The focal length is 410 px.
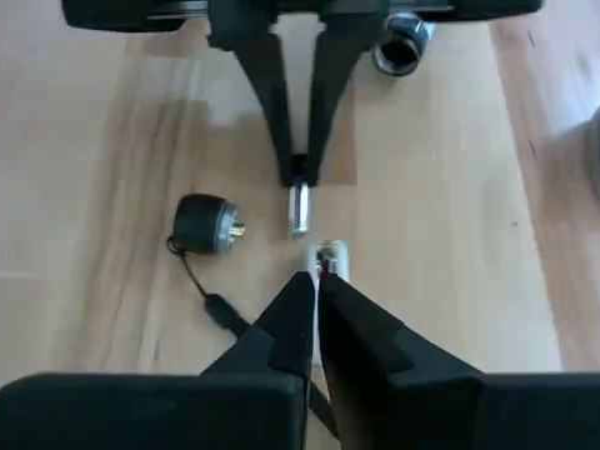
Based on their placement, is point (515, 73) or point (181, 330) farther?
point (515, 73)

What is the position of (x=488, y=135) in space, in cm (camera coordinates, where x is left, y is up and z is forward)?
(-10.9, 5.2, 24.0)

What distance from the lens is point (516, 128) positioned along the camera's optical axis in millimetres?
244

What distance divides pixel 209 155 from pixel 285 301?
151 mm

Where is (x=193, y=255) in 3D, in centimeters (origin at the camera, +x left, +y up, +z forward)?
(5.1, -1.5, 19.5)

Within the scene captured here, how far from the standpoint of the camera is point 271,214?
207 mm

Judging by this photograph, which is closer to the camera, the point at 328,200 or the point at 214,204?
the point at 214,204

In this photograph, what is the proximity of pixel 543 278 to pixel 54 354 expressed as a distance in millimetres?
231

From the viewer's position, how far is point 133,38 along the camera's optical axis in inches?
9.74

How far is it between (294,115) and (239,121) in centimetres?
3.1

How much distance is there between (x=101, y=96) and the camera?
228 millimetres

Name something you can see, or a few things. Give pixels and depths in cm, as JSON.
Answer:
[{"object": "holder", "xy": [328, 260], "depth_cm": 19.6}, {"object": "silver tube", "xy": [400, 50], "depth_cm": 23.7}]

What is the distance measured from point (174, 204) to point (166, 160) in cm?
2.7

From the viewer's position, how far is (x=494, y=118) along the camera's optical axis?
24.5cm

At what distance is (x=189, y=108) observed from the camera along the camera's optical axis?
9.06 inches

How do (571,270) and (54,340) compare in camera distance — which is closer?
(54,340)

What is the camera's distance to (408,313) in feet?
0.63

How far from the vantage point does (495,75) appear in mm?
260
